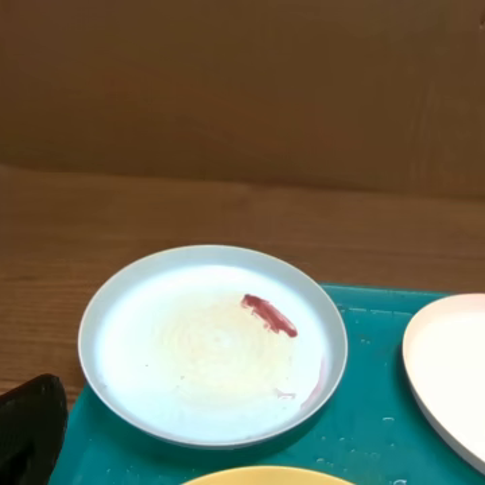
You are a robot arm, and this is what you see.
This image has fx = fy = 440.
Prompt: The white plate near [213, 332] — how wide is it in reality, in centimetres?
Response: 18.0 centimetres

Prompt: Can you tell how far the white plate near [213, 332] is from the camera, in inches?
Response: 12.9 inches

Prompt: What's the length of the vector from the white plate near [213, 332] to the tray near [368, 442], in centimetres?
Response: 13.3 centimetres

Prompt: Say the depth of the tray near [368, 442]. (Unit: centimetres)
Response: 26.8 centimetres

